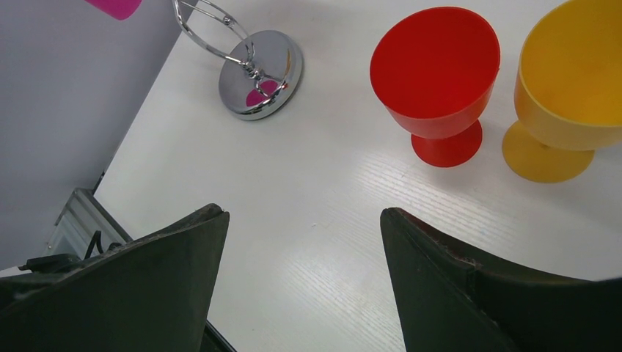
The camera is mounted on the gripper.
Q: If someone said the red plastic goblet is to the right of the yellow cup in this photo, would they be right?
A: no
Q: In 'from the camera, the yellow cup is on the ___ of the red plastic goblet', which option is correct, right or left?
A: right
